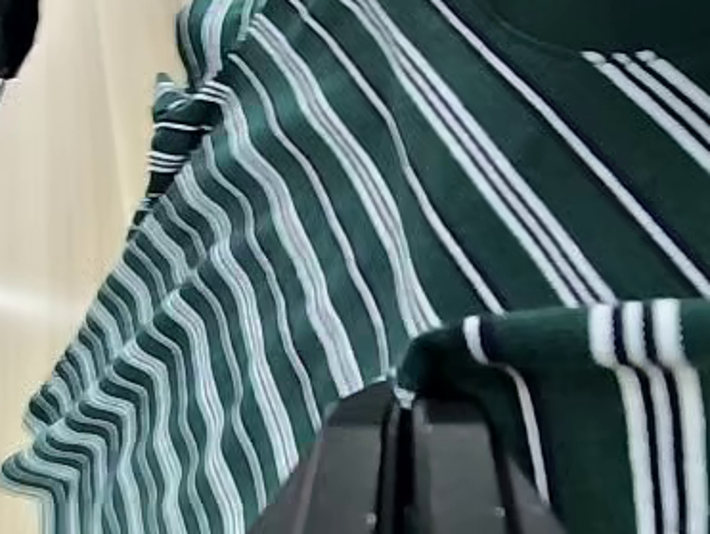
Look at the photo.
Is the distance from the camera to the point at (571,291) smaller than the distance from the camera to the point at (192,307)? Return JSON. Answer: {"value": true}
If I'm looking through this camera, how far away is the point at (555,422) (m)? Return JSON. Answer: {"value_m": 0.092}
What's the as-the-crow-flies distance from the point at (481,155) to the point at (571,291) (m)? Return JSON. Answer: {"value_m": 0.048}
